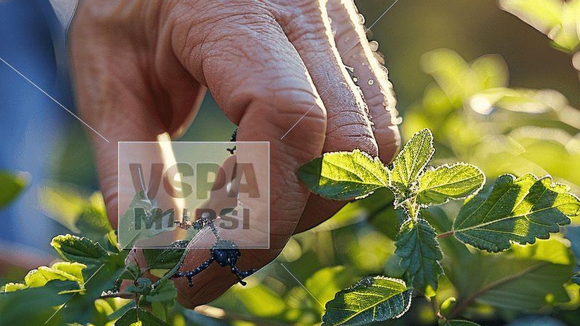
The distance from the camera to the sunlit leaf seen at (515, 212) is 37.3 cm.
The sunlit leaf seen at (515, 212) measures 2.9 cm across.
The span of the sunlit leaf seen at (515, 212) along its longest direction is 5.2 cm.
